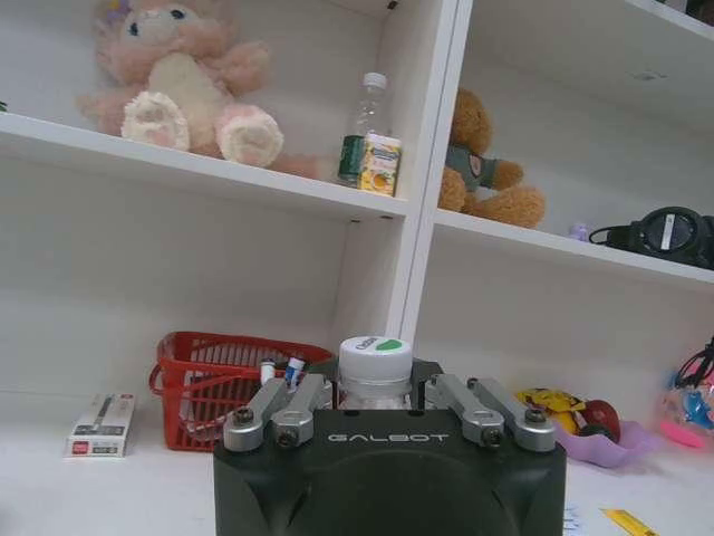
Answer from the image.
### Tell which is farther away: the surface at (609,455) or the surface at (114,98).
surface at (609,455)

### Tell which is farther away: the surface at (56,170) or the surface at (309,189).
surface at (56,170)

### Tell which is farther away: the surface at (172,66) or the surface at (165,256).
surface at (165,256)

